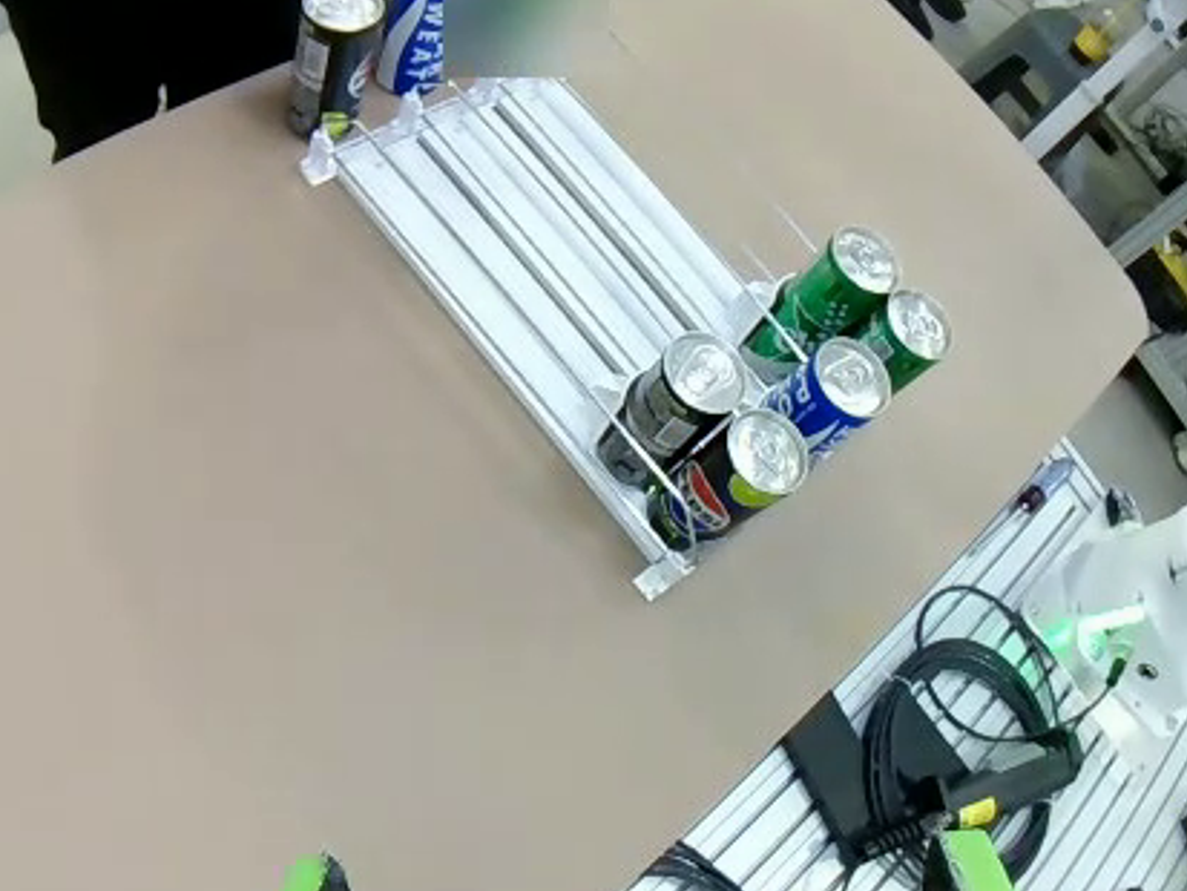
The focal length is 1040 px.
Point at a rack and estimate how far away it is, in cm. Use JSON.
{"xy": [556, 251], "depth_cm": 70.7}
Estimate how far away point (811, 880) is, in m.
0.80
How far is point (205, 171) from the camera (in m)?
0.64
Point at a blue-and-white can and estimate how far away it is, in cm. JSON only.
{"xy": [415, 18], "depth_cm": 64.3}
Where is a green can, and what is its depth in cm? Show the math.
Pixel: (906, 334)
Opposite edges: (885, 307), (931, 366)
Apparent size = sqrt((931 - 885)^2 + (366 - 307)^2) = 75 px
Real size: about 4.6 cm
Distance = focal length * real size / apparent size = 1040 * 4.6 / 75 = 63.8 cm
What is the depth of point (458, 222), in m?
0.69
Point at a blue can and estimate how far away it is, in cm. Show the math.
Pixel: (837, 392)
Opposite edges: (796, 426), (875, 355)
Apparent size = sqrt((875 - 796)^2 + (426 - 355)^2) = 106 px
Real size: about 6.4 cm
Distance = focal length * real size / apparent size = 1040 * 6.4 / 106 = 62.8 cm
